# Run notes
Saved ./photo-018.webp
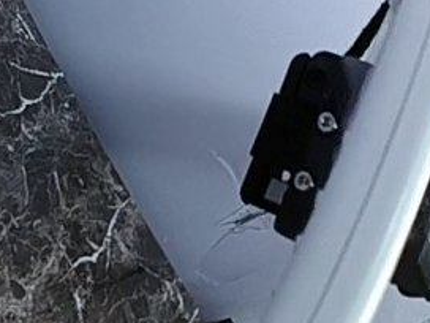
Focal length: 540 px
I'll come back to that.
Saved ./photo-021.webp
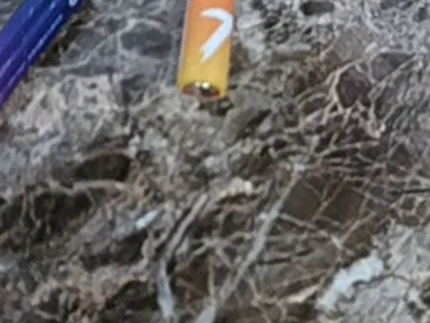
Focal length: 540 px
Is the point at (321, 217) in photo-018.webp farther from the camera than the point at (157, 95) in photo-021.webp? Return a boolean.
False
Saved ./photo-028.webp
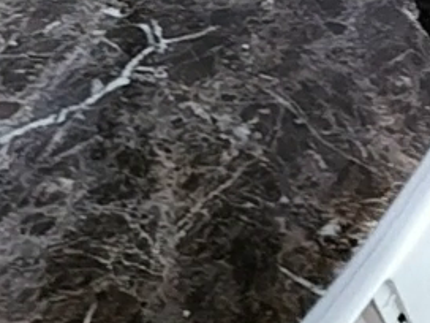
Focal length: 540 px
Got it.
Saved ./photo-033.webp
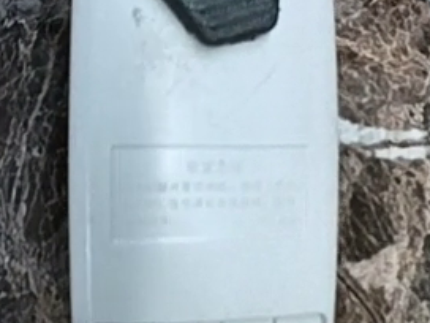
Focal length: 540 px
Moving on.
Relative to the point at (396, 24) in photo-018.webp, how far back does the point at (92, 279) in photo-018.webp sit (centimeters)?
38.7
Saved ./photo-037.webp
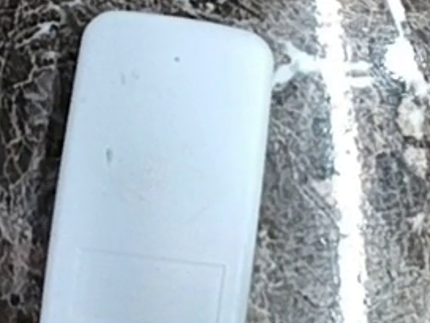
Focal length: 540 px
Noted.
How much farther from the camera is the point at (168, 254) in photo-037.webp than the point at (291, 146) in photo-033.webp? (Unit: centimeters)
3.4
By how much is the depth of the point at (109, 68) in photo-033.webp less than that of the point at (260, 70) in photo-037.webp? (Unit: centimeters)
4.9
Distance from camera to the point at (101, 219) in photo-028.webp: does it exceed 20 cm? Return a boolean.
True
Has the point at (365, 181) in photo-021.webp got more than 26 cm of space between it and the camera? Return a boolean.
False
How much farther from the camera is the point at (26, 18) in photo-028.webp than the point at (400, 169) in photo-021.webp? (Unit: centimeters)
25.5
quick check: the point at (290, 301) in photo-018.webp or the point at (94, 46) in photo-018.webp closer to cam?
point at (290, 301) in photo-018.webp
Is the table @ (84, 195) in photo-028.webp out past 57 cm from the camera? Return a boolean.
False
